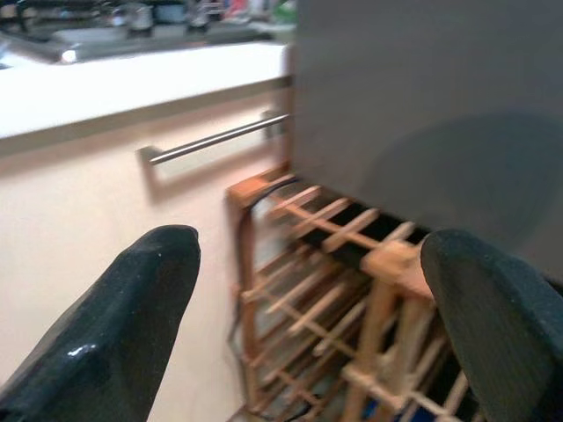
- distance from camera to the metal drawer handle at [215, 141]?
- about 16.0 inches
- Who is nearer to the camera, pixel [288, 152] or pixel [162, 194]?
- pixel [162, 194]
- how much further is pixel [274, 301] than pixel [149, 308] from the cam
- about 20.6 inches
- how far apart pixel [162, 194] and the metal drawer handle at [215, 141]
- about 3.3 inches
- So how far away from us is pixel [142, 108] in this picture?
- about 13.5 inches
